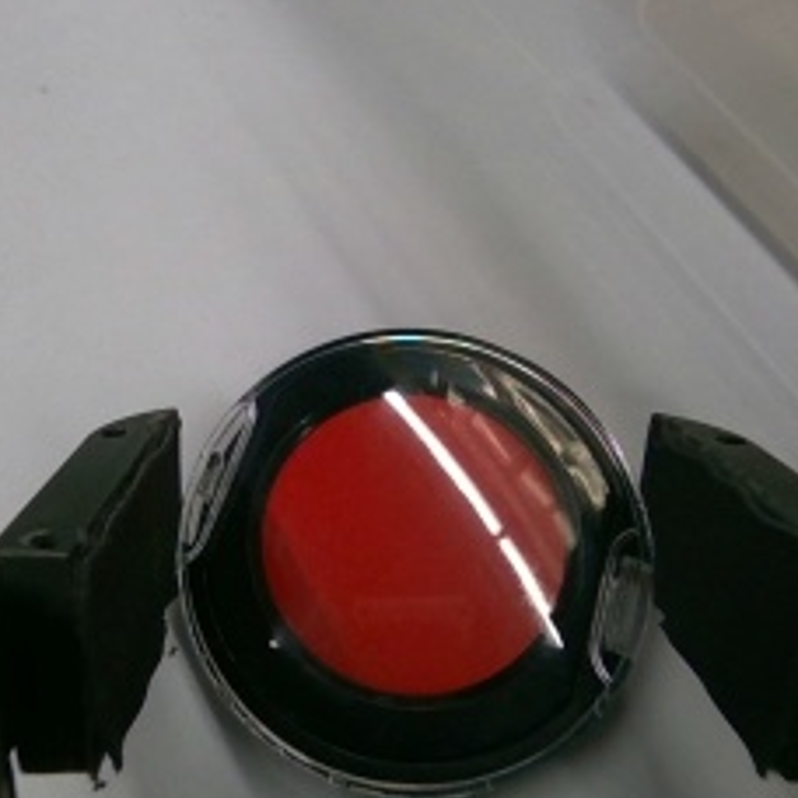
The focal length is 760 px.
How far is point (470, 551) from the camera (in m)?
0.086
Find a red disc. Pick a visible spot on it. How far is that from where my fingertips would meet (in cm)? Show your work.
Where the fingertips would meet: pixel (395, 450), depth ≈ 11.2 cm
Red disc: pixel (414, 519), depth ≈ 8.8 cm
Forward = object depth - fingertip depth = 8.8 - 11.2 = -2.4 cm
Right of the fingertips ≈ 0.0 cm
Down from the fingertips ≈ 0.7 cm
Total distance = √(forward² + right² + down²) = √((-2.4)² + 0.0² + 0.7²) = 2.5 cm
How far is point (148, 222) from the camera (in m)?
0.135
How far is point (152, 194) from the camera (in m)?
0.137
